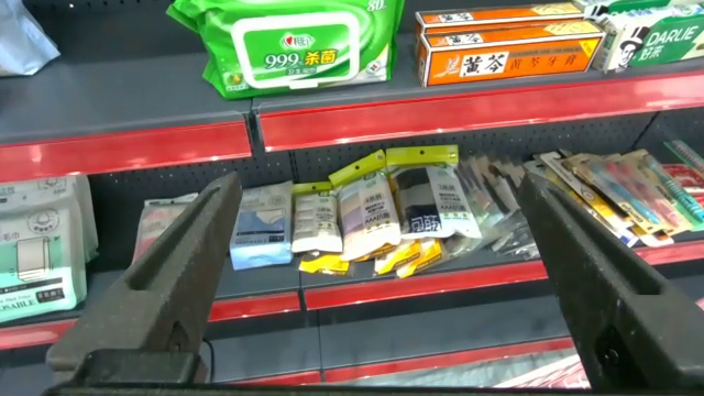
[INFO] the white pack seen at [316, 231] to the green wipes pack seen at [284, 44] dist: 17.0 in
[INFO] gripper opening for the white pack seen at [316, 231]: 3.4 in
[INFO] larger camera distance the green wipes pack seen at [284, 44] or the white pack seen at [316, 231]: the white pack
